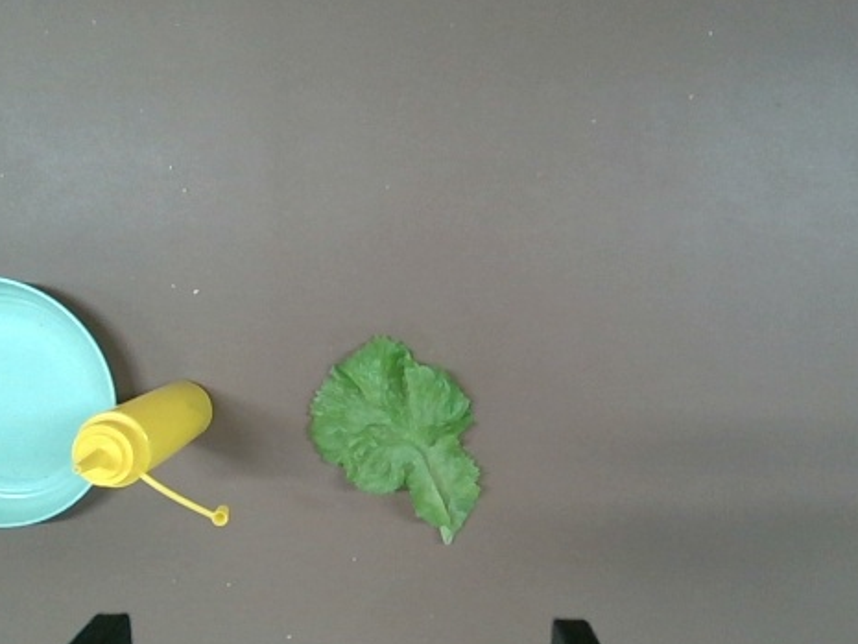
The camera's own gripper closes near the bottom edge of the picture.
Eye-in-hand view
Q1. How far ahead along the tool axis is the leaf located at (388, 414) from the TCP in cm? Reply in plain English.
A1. 38.9 cm forward.

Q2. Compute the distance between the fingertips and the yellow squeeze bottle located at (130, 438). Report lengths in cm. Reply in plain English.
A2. That's about 29.3 cm.

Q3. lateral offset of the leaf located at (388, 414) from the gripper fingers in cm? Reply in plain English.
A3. 0.9 cm right.

